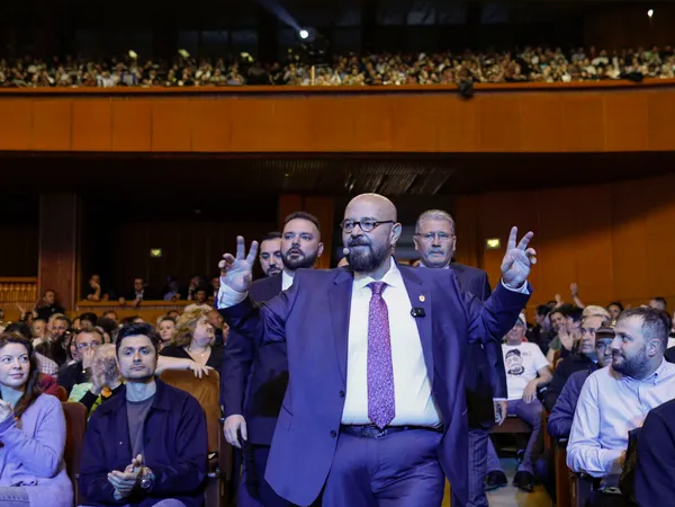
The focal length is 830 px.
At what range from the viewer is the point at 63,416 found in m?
3.28

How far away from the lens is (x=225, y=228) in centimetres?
1682

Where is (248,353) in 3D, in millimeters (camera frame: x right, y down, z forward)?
(-343, 382, 3170)

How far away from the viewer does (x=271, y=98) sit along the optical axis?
36.2 feet

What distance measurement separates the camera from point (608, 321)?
169 inches

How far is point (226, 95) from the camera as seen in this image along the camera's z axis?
36.3 ft

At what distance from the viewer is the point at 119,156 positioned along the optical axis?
11126mm

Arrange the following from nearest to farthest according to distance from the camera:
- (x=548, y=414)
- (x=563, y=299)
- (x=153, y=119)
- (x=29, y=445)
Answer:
(x=29, y=445) < (x=548, y=414) < (x=153, y=119) < (x=563, y=299)

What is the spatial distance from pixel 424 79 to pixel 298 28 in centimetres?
486

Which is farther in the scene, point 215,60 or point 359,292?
point 215,60

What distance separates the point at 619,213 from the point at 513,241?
37.7ft

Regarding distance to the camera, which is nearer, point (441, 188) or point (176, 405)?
point (176, 405)

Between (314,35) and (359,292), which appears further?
(314,35)

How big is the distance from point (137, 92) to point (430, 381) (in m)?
9.51

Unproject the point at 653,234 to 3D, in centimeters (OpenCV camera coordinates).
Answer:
(484, -28, 1273)

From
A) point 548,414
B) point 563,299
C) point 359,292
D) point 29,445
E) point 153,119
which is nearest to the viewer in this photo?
point 359,292

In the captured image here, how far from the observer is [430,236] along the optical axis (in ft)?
10.9

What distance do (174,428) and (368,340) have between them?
1.11 meters

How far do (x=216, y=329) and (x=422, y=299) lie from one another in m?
3.22

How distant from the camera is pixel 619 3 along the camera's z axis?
47.6 feet

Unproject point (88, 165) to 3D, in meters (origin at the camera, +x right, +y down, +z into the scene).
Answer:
(-3.48, -1.23, 11.62)

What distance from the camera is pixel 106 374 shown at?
3908 mm

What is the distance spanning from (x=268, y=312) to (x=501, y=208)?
11709mm
